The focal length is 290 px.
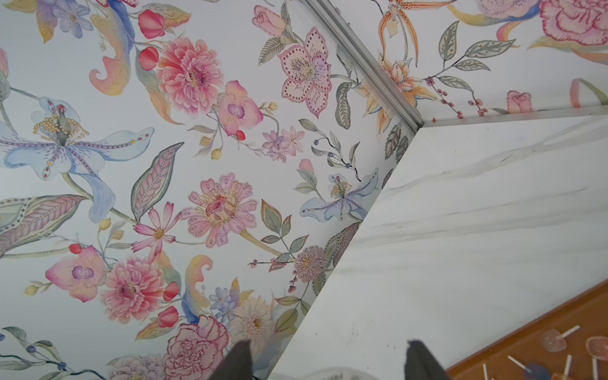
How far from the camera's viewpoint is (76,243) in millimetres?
572

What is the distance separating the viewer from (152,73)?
0.59 m

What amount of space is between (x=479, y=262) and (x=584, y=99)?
30.1 cm

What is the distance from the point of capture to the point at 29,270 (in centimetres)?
55.2

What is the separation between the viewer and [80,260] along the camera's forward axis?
1.894 feet

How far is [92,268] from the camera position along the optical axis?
58.6 cm

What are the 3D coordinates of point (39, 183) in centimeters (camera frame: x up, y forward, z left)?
(0.9, 54.5, 45.0)

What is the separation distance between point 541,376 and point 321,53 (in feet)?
2.22

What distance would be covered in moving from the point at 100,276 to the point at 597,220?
2.630 feet

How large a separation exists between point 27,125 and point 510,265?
2.579 ft

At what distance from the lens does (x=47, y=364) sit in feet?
1.89

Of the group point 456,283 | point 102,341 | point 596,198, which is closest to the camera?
point 596,198

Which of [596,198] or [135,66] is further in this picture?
[135,66]

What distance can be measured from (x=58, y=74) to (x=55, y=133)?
0.09 meters

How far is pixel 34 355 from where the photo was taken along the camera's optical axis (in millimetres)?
567

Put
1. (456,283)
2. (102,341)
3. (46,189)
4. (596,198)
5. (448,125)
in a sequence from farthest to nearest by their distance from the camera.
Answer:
(448,125) > (102,341) > (46,189) > (456,283) > (596,198)

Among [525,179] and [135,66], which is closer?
[525,179]

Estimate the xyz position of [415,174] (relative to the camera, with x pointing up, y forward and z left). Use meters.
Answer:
(0.034, 0.664, -0.261)

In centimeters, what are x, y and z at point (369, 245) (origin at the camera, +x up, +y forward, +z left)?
(-11.8, 65.2, -14.9)

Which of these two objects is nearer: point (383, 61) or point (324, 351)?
point (324, 351)

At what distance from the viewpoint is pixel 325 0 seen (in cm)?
66.4

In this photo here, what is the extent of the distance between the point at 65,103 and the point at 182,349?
0.50 meters

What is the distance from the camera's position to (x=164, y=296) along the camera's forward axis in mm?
638
